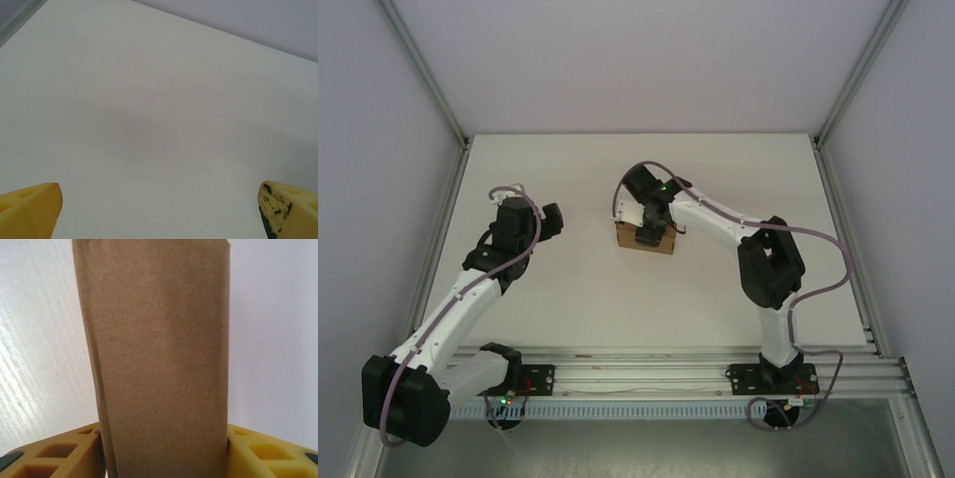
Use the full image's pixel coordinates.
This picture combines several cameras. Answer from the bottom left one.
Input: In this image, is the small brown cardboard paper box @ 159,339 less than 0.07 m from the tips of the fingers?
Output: Yep.
